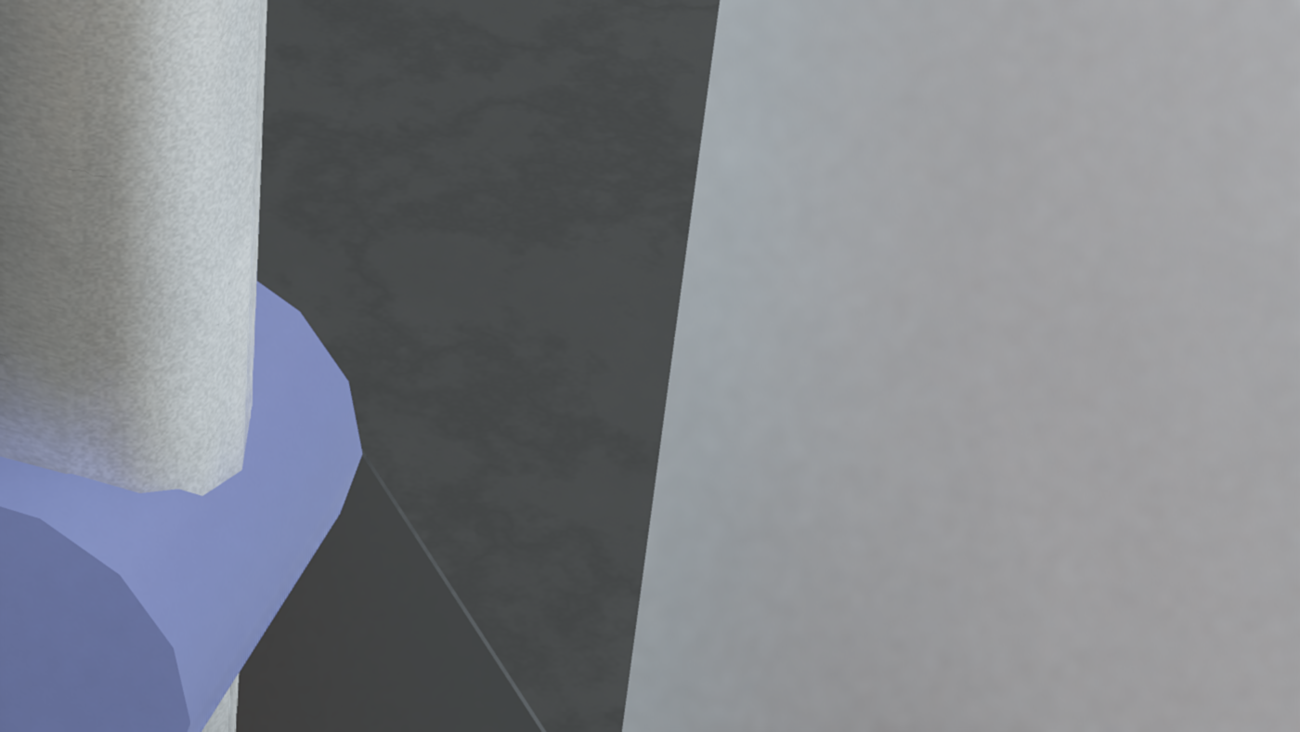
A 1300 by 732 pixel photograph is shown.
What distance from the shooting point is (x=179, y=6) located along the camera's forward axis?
0.664 metres

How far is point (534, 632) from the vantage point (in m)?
2.377

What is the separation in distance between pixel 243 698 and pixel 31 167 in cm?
31.8

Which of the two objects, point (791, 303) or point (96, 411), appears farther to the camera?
point (791, 303)

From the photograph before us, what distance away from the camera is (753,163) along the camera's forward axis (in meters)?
1.192

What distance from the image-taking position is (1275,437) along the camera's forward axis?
3.236ft

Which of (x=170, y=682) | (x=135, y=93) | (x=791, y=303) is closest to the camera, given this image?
(x=135, y=93)

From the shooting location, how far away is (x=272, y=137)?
269.0 cm

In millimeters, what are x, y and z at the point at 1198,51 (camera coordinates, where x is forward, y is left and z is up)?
(982, -118, 68)

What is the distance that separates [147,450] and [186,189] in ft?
0.161

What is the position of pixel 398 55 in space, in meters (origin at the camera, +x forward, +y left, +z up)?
(2.768, 0.153, 0.189)

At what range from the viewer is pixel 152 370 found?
0.704m

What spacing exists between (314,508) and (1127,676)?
1.170 feet

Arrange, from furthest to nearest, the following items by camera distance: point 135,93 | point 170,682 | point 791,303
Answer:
point 791,303 → point 170,682 → point 135,93

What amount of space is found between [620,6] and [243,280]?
213.3cm

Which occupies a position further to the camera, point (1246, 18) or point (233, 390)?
point (1246, 18)

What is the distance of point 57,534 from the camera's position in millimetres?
705

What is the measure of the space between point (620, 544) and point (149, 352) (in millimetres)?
1741

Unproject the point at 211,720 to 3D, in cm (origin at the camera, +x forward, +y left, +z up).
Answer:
(76.4, 7.4, -6.0)

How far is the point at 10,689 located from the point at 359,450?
3.10 inches

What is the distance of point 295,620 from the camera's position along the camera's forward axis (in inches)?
39.38

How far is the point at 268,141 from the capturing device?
8.814 ft
